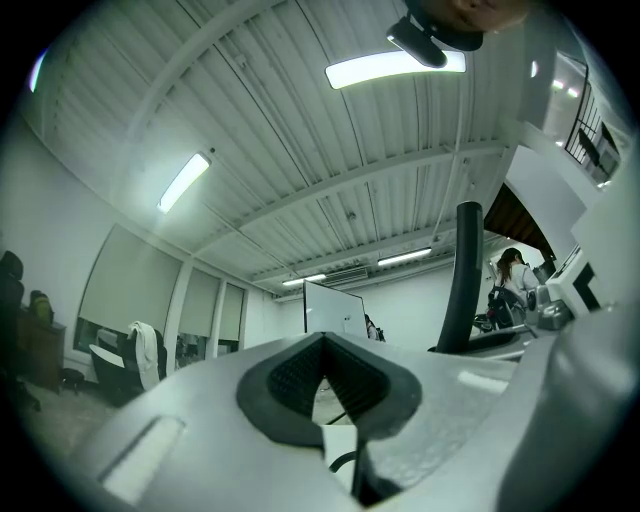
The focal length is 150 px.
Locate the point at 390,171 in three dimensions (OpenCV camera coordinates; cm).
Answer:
(78.6, -93.5, 147.5)

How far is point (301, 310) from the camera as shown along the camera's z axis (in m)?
4.221

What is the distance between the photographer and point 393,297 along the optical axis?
3550 mm

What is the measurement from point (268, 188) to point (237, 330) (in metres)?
3.394

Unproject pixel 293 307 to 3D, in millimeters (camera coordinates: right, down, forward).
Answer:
(-809, 1597, 4367)

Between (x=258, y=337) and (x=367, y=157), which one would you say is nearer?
(x=367, y=157)

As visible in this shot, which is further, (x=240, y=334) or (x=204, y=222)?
(x=240, y=334)

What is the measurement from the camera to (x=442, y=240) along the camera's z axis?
9.550 feet

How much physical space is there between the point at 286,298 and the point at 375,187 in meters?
3.774

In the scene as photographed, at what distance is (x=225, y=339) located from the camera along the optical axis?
113.07 inches

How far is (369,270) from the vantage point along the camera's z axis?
12.913 ft

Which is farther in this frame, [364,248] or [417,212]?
[364,248]

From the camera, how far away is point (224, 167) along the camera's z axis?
142.4 cm

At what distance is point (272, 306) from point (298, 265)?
1.929m

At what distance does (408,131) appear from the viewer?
120.4 centimetres

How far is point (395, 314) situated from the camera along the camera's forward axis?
3.357 meters

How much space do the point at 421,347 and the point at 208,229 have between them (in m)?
5.061
